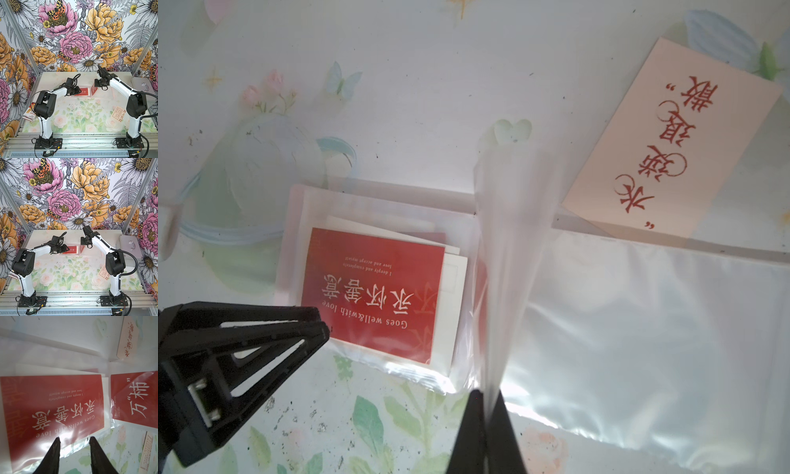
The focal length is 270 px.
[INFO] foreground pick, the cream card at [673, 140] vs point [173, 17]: The cream card at [673, 140].
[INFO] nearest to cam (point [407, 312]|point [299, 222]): Point [407, 312].
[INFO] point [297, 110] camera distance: 30.8 centimeters.
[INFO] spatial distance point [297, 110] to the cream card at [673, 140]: 37.0 centimeters.
